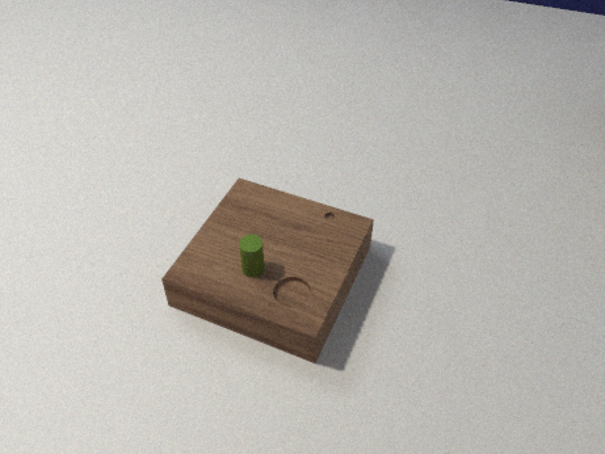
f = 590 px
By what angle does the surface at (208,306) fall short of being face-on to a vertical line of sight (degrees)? 90
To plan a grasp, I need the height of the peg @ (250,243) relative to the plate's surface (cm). 2
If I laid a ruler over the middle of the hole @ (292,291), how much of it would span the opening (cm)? 2
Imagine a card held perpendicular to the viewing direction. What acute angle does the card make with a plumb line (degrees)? 47
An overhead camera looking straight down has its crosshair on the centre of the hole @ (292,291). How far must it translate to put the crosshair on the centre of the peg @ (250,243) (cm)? 3
